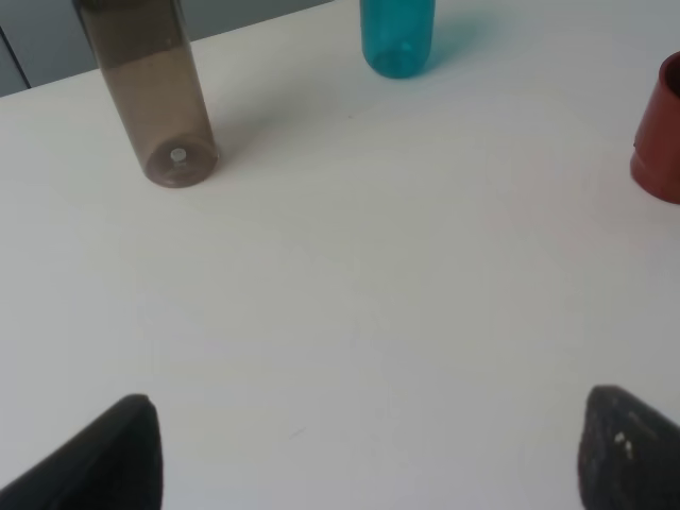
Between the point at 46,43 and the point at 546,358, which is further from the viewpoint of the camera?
the point at 46,43

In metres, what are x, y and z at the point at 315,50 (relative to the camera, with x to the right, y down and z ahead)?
(-0.030, -0.204, 0.633)

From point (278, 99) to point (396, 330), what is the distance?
0.266 meters

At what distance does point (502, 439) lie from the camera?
1.261 feet

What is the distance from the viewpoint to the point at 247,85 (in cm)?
59.9

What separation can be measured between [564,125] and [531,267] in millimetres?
165

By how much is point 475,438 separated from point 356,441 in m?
0.071

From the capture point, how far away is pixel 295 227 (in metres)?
0.488

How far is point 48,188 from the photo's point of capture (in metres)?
0.516

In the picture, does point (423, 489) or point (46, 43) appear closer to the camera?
point (423, 489)

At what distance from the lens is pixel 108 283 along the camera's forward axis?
1.497 ft

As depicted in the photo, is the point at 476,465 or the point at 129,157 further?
the point at 129,157

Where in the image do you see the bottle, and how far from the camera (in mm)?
(153, 89), 454 mm

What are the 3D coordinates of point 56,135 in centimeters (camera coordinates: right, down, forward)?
(-24.7, -10.6, 55.6)

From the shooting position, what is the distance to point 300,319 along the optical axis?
0.436 meters

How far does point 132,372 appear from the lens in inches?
16.18

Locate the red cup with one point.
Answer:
[660, 133]

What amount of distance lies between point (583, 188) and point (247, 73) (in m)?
0.320

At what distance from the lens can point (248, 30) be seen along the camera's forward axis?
65.5 centimetres
